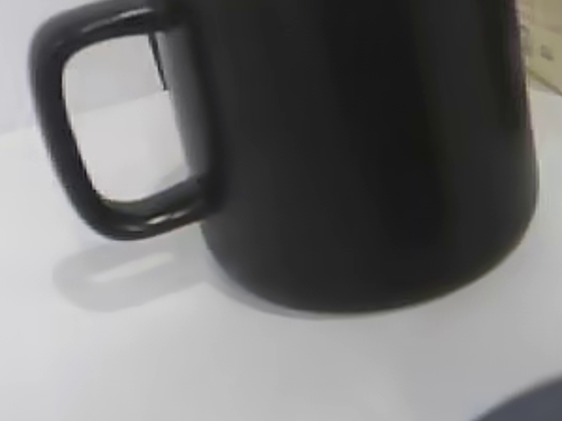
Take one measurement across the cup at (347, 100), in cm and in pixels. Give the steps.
Real span ≈ 11.0 cm
Edges: (36, 100), (525, 100)
Span in pixels = 525 - 36 = 489 px
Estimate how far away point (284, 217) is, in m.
0.210
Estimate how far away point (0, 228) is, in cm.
28.4
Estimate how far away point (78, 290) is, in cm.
24.8
